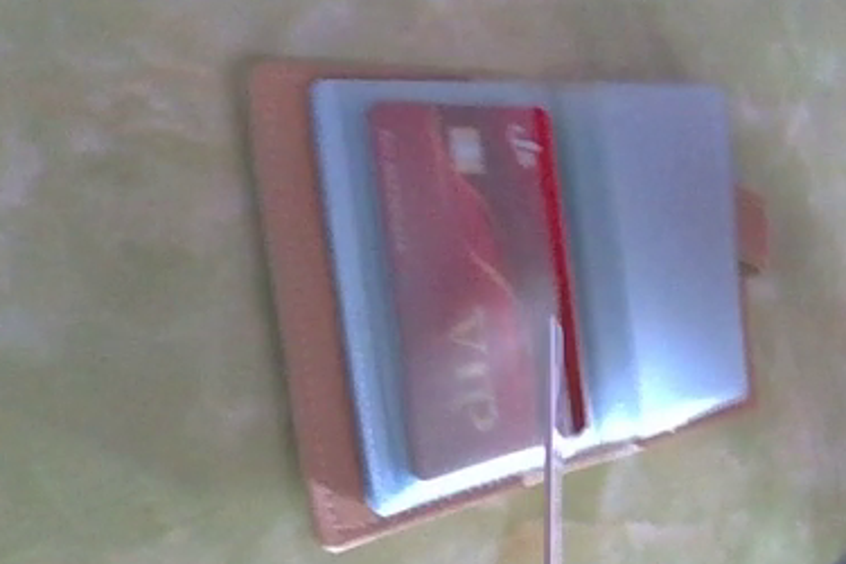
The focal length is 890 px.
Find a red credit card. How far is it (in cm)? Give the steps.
Location: (468, 170)
Opposite edges: (458, 107), (500, 454)
Span in pixels = √((500 - 458)² + (454 - 107)²) = 350 px
Actual span ≈ 8.3 cm
Distance from the camera = focal length × actual span / span in pixels = 890 × 8.3 / 350 = 21.1 cm
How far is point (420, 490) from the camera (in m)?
0.200
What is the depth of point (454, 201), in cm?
20.9
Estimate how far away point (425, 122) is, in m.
0.204
